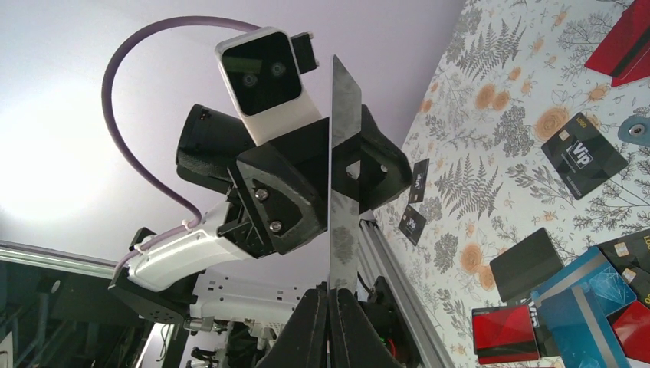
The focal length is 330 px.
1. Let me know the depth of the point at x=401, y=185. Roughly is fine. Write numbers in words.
Six inches.
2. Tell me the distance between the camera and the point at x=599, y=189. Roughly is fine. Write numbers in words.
Twelve inches.
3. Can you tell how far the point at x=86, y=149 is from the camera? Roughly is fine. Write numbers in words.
Twenty-seven inches.
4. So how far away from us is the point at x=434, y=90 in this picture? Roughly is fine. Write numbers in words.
Twenty-seven inches.
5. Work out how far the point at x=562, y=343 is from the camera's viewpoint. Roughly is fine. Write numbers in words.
Twelve inches.
